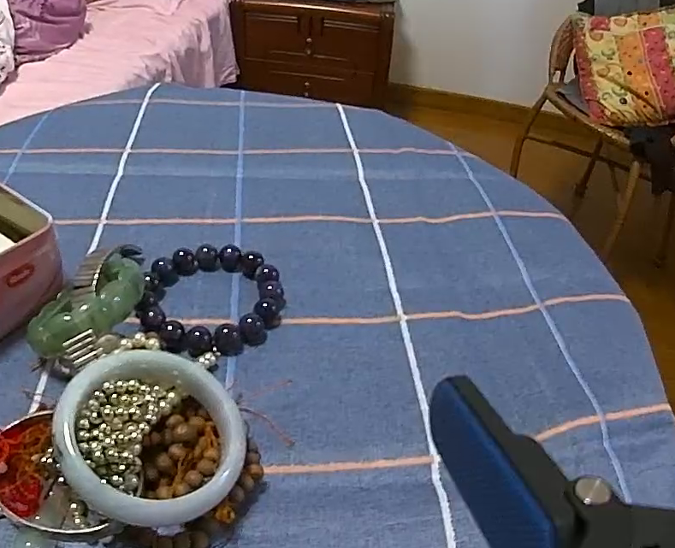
Can you tell if the spot at pixel column 156, row 544 is closer to the camera than the spot at pixel column 328, row 23?
Answer: yes
Need depth of the spot at pixel column 303, row 125 from the camera.
Answer: about 17.6 inches
How far from the camera would you say the spot at pixel column 77, row 78 is?
Answer: about 35.7 inches
Please report the distance between the lens and the spot at pixel column 601, row 475.
Answer: about 8.4 inches
From this vantage point, how far off is the spot at pixel column 589, row 54?
Answer: about 48.4 inches
Estimate the camera's range to the spot at pixel column 223, row 335.
Answer: about 10.0 inches
